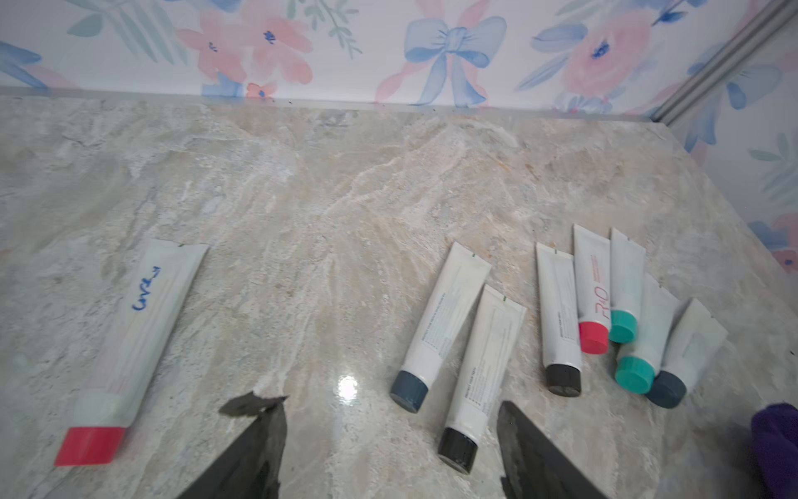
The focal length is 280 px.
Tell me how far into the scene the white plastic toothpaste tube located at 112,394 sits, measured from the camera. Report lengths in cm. 18.9 cm
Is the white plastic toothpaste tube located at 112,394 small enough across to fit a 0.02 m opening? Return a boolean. false
